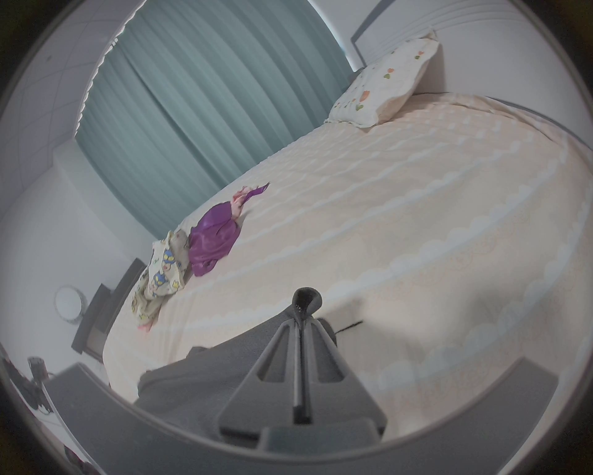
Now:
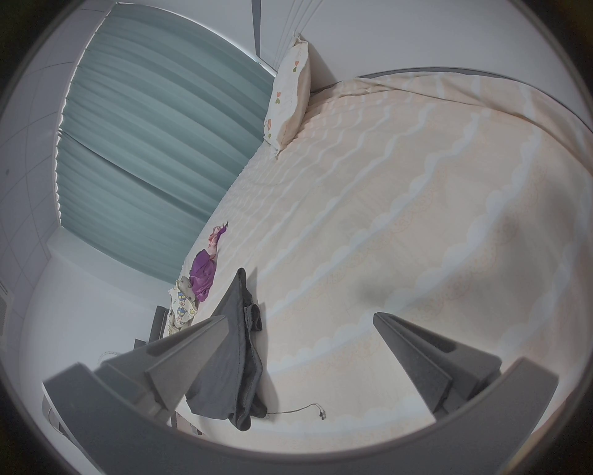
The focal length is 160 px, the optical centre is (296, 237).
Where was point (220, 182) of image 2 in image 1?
[254, 155]
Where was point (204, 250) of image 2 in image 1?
[227, 203]
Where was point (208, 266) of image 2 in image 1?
[228, 227]
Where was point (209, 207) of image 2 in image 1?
[231, 176]
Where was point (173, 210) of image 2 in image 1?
[193, 165]
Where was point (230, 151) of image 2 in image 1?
[279, 126]
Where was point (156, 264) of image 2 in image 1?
[153, 216]
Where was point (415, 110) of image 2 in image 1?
out of view
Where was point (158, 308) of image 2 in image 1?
[136, 261]
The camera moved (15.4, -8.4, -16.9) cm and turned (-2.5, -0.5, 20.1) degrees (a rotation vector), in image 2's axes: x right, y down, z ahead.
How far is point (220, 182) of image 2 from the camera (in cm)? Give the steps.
In image 1: (254, 155)
Lens distortion: too large to triangulate
Depth by eye ≈ 151.8 cm
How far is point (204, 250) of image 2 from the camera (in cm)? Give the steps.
In image 1: (227, 203)
Lens distortion: too large to triangulate
Depth by eye ≈ 52.9 cm
